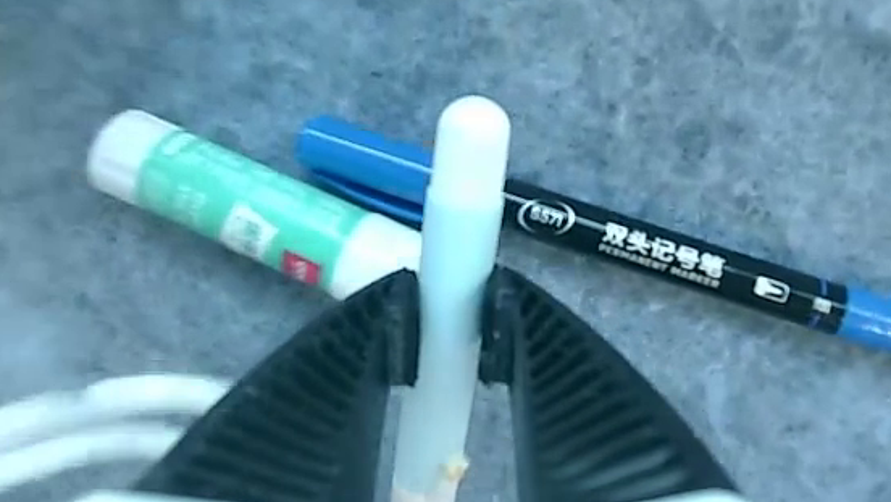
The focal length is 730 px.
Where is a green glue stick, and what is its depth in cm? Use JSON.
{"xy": [239, 209], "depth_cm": 15.0}
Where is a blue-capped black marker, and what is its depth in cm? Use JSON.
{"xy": [652, 252], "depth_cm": 14.3}
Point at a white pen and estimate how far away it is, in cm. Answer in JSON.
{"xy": [454, 236], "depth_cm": 12.0}
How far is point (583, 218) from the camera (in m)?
0.145
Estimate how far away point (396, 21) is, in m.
0.158
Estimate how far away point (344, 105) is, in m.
0.161
